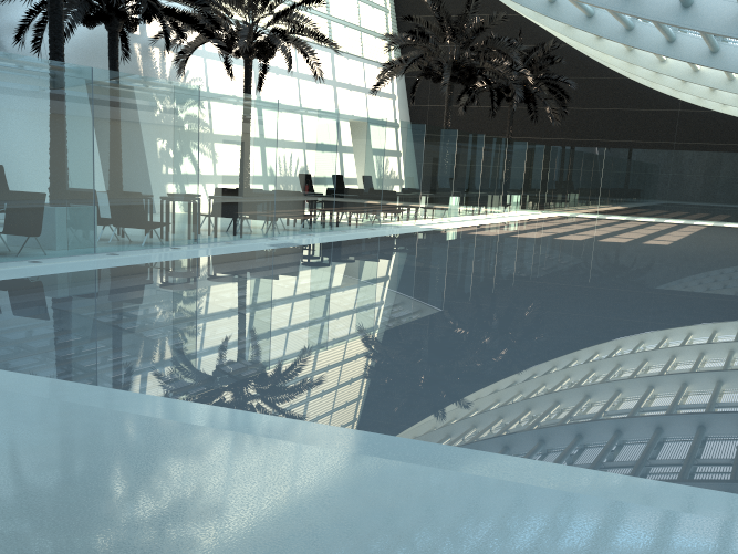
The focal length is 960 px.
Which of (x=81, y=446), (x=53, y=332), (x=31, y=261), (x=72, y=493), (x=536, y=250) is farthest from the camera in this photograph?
(x=536, y=250)

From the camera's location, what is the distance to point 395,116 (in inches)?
1713

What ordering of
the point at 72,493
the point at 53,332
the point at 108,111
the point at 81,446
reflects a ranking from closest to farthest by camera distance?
the point at 72,493
the point at 81,446
the point at 53,332
the point at 108,111

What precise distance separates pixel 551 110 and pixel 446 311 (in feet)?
97.7

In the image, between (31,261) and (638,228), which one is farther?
(638,228)

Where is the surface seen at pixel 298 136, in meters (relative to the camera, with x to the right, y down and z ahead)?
(-1.46, -2.82, 20.39)

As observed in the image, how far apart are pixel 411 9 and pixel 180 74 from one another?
19830 millimetres

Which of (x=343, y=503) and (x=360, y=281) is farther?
(x=360, y=281)

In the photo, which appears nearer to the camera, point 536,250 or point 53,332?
point 53,332

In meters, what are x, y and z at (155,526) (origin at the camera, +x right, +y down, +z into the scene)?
(-0.86, 1.00, 3.77)

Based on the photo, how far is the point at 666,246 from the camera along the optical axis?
2409 cm

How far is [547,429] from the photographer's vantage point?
5.88 metres

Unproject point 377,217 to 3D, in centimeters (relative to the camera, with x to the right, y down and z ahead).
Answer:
(21, -146, 2480)

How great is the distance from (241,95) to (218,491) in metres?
14.7

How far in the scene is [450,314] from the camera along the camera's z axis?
1056 cm

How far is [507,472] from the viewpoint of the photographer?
4.88 m

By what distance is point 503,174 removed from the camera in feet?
116

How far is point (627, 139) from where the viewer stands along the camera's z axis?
4158 centimetres

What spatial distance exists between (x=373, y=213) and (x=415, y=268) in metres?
9.18

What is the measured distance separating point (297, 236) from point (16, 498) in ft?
54.3

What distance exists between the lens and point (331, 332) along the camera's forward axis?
29.5 feet

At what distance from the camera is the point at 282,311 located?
1013cm

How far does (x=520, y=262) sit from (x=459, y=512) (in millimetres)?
13503
